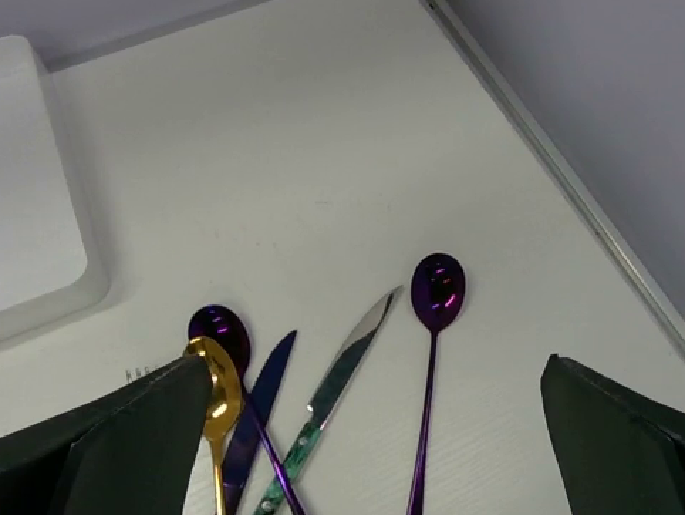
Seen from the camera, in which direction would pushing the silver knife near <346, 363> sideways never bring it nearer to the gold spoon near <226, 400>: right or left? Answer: right
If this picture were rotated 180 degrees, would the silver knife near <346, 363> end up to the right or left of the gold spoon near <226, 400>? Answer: left
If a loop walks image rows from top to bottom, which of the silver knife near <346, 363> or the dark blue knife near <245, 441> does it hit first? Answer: the silver knife
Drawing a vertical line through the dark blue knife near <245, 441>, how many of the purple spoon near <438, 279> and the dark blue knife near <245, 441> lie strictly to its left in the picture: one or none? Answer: none
